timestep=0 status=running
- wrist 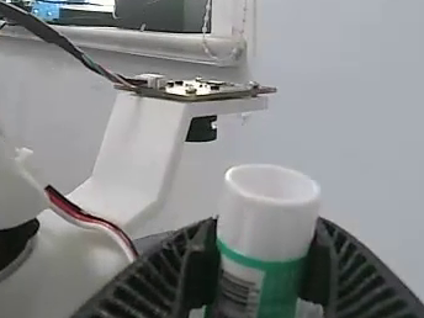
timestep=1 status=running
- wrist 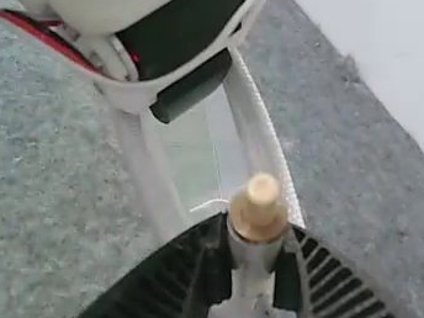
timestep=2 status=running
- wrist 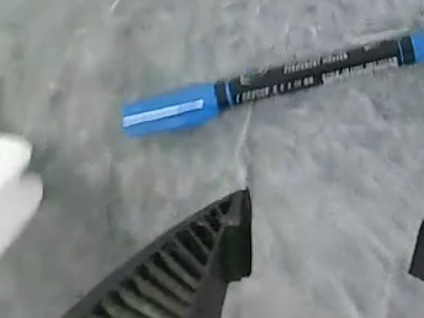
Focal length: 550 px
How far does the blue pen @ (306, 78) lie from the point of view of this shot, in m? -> Roughly 0.22m.
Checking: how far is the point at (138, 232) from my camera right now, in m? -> Roughly 0.24m.
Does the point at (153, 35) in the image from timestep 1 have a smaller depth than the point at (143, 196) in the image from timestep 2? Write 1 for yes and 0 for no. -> 1
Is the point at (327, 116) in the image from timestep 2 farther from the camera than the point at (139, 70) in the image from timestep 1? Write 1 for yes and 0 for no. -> 1
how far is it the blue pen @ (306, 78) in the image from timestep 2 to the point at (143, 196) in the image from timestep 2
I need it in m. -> Roughly 0.08m.
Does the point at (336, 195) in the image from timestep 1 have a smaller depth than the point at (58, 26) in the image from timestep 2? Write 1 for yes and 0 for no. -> 0
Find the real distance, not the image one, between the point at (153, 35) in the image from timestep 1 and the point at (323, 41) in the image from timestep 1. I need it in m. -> Roughly 0.42m.
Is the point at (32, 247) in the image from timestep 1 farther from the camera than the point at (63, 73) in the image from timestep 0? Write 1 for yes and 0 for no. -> 0
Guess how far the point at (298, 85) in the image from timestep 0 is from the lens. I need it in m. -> Roughly 0.54m.
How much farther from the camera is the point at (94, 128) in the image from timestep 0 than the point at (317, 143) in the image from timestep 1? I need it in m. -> 0.42m.
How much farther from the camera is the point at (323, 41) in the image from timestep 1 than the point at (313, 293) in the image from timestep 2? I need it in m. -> 0.31m.
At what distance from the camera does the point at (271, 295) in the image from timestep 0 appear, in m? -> Roughly 0.11m.
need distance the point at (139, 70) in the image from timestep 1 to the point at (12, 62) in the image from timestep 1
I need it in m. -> Roughly 0.27m.
